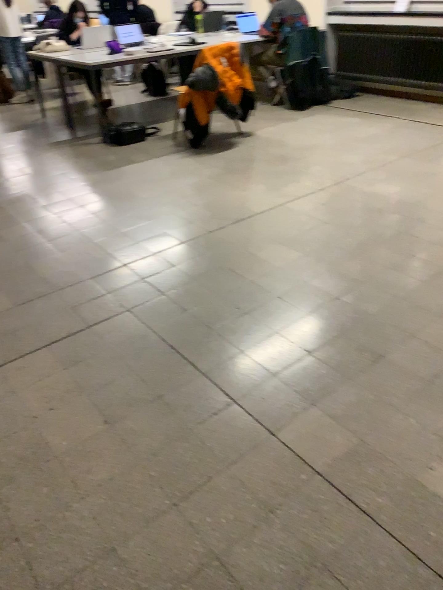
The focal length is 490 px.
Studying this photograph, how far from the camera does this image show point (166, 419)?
5.67 feet

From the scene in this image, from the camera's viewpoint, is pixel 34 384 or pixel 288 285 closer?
pixel 34 384

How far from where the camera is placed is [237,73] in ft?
14.3

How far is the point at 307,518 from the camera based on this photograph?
138 centimetres

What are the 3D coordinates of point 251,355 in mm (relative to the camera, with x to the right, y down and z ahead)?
(126, 270, 2000)

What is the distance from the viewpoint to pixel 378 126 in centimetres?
488

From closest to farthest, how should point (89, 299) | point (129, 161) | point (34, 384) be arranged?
point (34, 384) → point (89, 299) → point (129, 161)

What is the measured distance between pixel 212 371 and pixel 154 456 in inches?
17.4

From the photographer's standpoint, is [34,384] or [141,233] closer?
[34,384]

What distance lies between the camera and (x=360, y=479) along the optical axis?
58.3 inches

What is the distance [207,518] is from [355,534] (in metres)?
0.41

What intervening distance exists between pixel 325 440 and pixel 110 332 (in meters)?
1.05

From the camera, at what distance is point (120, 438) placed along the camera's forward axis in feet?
5.47

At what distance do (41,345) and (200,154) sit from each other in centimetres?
274

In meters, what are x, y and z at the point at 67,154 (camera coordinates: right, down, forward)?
(-1.43, -1.25, 4.59)

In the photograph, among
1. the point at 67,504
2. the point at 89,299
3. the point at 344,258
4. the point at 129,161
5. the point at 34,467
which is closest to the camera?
the point at 67,504

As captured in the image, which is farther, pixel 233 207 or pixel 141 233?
pixel 233 207

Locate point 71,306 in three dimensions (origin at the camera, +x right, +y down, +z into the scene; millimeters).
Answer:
(-720, 87, 2373)

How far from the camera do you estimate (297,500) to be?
143 centimetres

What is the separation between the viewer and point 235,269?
260cm

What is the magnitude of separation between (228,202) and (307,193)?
566 mm

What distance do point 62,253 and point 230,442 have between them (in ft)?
5.63

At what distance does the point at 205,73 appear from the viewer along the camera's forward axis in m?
4.36
